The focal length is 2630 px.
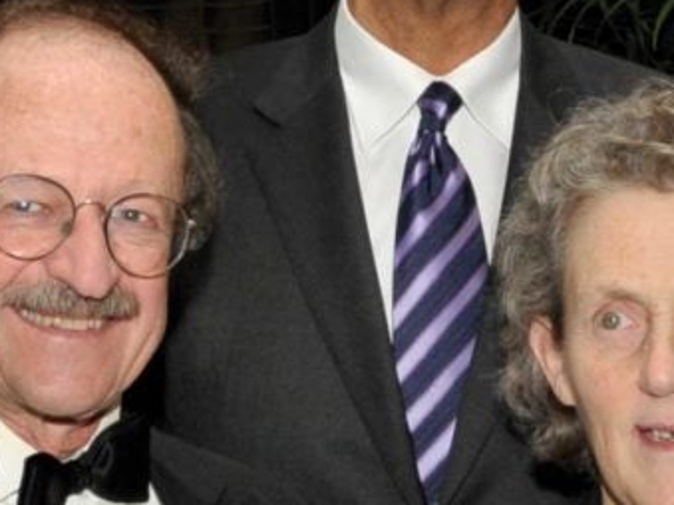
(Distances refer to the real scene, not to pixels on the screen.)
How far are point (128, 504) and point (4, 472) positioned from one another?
16 cm

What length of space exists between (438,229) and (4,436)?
794 mm

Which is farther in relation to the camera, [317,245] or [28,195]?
[317,245]

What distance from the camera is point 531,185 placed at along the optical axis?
8.87ft

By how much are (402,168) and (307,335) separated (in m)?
0.27

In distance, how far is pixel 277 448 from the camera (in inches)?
123

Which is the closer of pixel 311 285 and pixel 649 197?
pixel 649 197

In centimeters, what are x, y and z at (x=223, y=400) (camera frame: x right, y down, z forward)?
(-14, 18, 315)

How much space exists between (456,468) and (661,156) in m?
0.64

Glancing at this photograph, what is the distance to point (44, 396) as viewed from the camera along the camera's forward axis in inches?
99.5

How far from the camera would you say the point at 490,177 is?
328cm

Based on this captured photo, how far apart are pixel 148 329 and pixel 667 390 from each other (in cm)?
52

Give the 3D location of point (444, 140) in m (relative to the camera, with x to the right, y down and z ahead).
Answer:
(0.13, -0.14, 3.26)

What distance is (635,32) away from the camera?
14.8 feet

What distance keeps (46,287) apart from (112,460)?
0.68 ft

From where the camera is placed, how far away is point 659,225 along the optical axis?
2.58m

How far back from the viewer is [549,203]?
8.74ft

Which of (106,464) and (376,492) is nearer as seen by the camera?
(106,464)

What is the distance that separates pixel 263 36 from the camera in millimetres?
5396

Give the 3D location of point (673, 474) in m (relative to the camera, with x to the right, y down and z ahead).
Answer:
(0.32, 0.21, 2.52)

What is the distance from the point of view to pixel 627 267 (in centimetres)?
257
